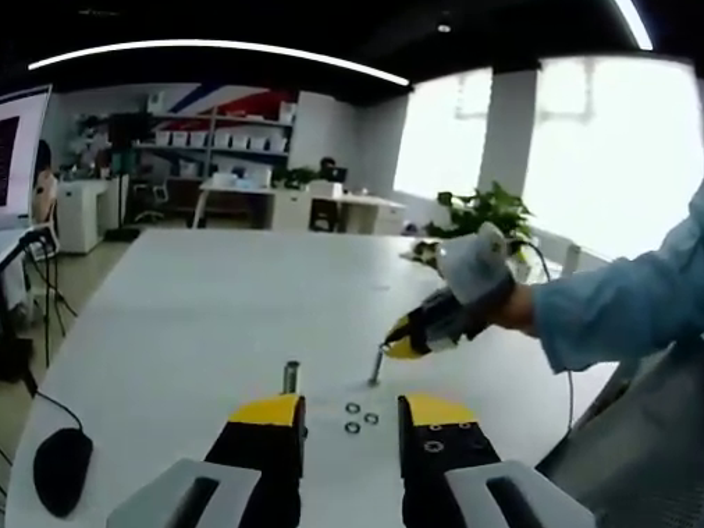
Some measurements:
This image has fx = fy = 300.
### Straight-line distance, the point at (x=298, y=251) to the point at (x=324, y=491) (mm)? Tell me briefly.
About 818 millimetres, straight-line.

### Estimate how far the point at (x=324, y=418) lies from the point at (x=141, y=378) in the physical scene. Give it in mm. Tell me briefly.
About 259 millimetres, straight-line.

### Give me the depth of the point at (x=141, y=378). Give it in mm. Tell me briefly.
It's roughly 304 millimetres from the lens.

